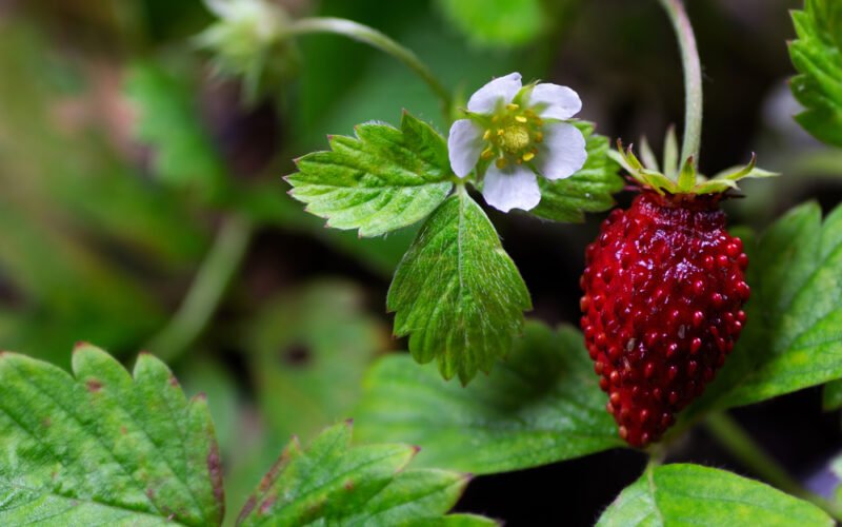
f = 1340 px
camera range to the green leaf located at [495, 407] ... 11.3 centimetres
depth reading for the strawberry calyx located at [680, 173] ... 9.8 centimetres
depth to the plant stem located at [375, 42] ... 11.6 centimetres
depth to the white flower located at [518, 139] ... 10.1 centimetres
depth of the wild strawberry ... 9.9 centimetres
real distance the green leaf located at [495, 407] to the white flower located at [518, 139] ... 2.4 centimetres
pixel [423, 268] observed depth ... 10.1 centimetres
